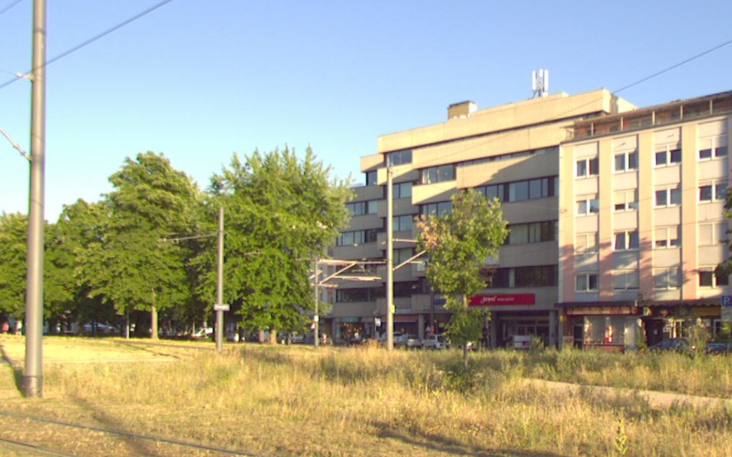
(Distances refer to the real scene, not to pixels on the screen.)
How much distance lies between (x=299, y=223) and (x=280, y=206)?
2.32m

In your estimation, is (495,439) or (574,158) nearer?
(495,439)

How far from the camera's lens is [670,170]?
5497 cm

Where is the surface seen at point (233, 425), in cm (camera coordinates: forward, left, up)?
(1230, 214, -309)

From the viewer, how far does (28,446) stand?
10.3 metres

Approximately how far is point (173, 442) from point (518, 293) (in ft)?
201

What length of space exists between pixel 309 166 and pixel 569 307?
23624mm

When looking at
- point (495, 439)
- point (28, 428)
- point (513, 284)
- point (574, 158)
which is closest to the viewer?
point (495, 439)

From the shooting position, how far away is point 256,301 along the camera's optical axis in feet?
201

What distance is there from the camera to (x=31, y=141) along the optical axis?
1788 centimetres

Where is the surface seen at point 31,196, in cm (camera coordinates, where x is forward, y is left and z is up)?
(1761, 738, 66)

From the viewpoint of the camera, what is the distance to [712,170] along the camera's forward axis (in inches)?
2074

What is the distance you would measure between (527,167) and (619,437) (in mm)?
61723

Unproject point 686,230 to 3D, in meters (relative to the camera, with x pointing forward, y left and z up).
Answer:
(53.50, -22.78, -0.11)

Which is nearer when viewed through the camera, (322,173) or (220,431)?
(220,431)

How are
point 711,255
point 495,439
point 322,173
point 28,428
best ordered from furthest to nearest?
point 322,173
point 711,255
point 28,428
point 495,439

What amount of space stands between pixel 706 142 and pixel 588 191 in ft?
30.6

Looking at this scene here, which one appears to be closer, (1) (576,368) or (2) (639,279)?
(1) (576,368)

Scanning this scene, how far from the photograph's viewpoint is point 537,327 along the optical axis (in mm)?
74352

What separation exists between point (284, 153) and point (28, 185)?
4566cm

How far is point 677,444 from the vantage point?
363 inches

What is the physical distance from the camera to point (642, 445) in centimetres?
946

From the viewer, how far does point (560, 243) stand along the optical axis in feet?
199
